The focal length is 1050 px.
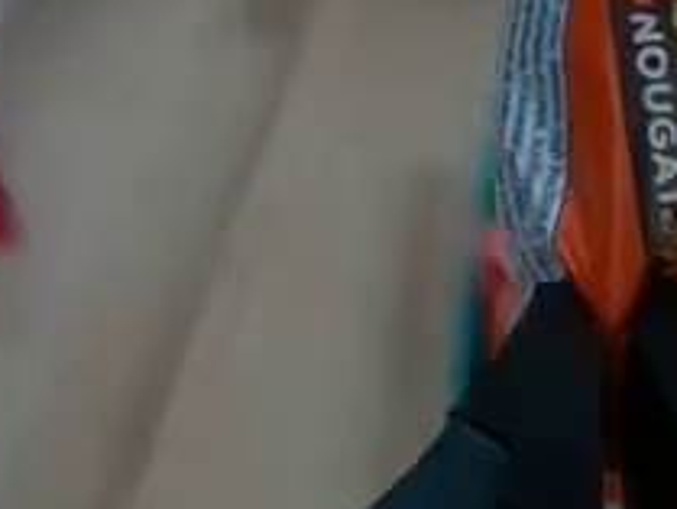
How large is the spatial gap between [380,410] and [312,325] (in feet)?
0.134

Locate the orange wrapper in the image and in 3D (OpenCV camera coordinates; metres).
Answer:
(591,277), at (0.024, 0.002, 0.098)

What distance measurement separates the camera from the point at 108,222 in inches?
16.07

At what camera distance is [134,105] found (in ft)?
1.466

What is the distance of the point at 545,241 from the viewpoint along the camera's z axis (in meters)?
0.102

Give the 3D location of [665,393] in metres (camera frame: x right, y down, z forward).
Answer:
(0.024, 0.010, 0.076)

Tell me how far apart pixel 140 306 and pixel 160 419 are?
0.047 meters

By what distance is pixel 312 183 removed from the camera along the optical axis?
0.412 m

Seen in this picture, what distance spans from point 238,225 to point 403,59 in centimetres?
11.0

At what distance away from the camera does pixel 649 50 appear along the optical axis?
3.93 inches

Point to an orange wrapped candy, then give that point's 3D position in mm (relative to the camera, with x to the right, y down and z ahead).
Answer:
[665, 11], at (33, -24, 101)

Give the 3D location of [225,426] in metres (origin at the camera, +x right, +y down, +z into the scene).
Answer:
(-0.034, 0.054, 0.351)

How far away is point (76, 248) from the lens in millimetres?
401

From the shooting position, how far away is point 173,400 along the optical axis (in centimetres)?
35.8

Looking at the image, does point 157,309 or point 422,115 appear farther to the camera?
point 422,115

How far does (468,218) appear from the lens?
39.6 centimetres

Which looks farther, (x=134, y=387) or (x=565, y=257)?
(x=134, y=387)

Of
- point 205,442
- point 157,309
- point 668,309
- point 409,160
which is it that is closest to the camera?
point 668,309

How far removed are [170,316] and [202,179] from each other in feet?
0.207
